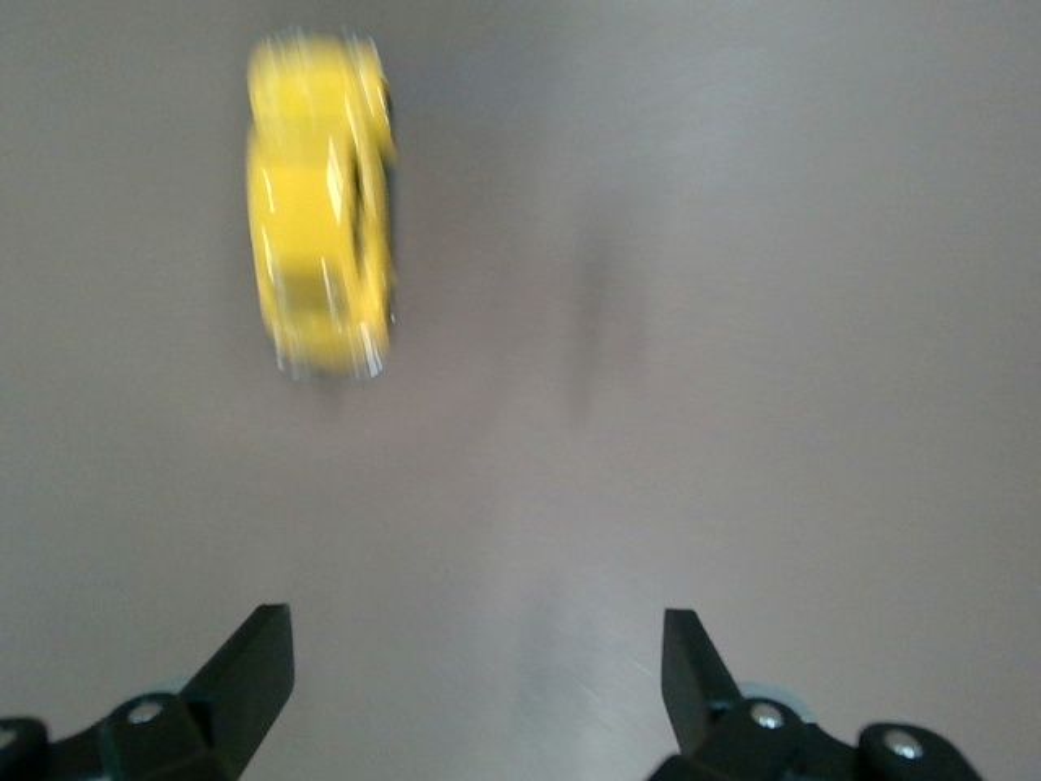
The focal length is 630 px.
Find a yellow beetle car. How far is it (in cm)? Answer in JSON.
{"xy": [319, 147], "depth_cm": 19.4}
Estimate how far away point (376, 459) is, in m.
0.246
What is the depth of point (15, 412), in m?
0.245
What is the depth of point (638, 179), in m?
0.234
